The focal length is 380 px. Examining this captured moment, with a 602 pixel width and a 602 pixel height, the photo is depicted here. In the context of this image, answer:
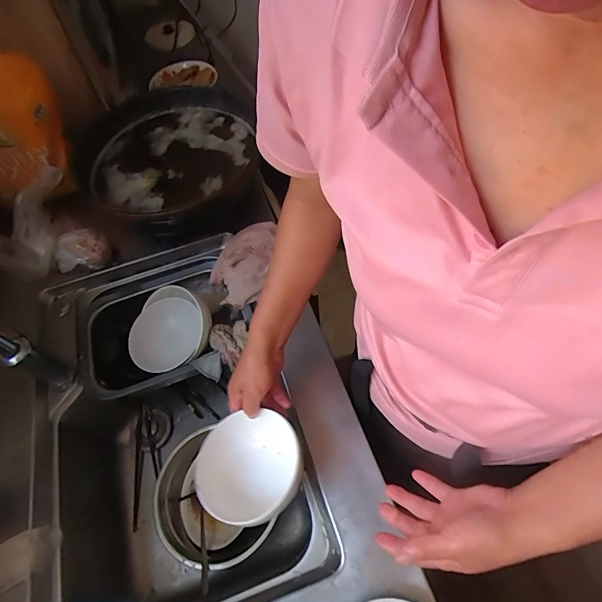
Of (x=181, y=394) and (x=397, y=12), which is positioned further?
(x=181, y=394)

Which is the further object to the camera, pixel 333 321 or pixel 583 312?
pixel 333 321

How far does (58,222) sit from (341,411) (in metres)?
0.684

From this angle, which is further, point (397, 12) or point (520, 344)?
point (520, 344)

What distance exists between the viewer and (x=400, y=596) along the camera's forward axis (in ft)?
1.567

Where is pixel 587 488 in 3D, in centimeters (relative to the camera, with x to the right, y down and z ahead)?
(24.6, 16.0, 32.9)

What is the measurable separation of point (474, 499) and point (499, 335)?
23.8 centimetres

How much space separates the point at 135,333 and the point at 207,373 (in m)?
0.186

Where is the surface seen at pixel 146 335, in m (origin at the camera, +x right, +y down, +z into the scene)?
(-0.307, 0.068, 0.763)

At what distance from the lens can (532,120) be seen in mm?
172

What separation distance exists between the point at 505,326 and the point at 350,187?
0.137 meters

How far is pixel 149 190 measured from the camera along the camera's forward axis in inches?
31.67

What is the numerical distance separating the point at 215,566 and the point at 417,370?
0.517 m

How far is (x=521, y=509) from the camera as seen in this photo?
34.6cm

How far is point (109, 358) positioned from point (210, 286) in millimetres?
238

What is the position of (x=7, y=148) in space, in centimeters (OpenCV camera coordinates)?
(-60.0, -31.1, 78.4)

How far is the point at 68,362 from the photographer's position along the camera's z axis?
68.4 cm

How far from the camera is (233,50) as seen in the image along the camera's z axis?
4.620 ft

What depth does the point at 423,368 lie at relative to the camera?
362 millimetres

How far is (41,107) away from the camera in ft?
2.434

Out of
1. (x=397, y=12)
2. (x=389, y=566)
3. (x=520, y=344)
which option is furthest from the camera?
(x=389, y=566)

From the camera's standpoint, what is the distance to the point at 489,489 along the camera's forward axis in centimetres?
38.8

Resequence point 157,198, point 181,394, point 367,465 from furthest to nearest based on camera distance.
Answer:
point 181,394, point 157,198, point 367,465
